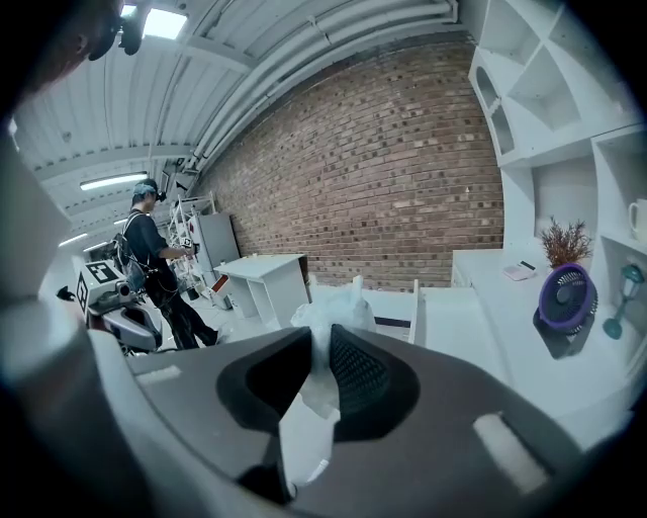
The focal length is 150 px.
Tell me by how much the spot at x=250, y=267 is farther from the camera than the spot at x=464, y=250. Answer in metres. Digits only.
0.77
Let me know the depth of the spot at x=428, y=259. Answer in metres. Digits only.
1.07
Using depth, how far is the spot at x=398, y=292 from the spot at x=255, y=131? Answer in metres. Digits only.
2.47
